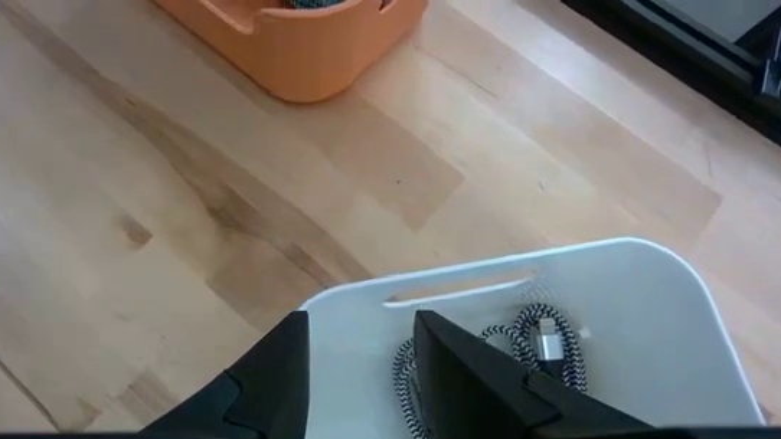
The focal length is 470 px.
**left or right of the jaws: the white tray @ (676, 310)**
Right for the white tray @ (676, 310).

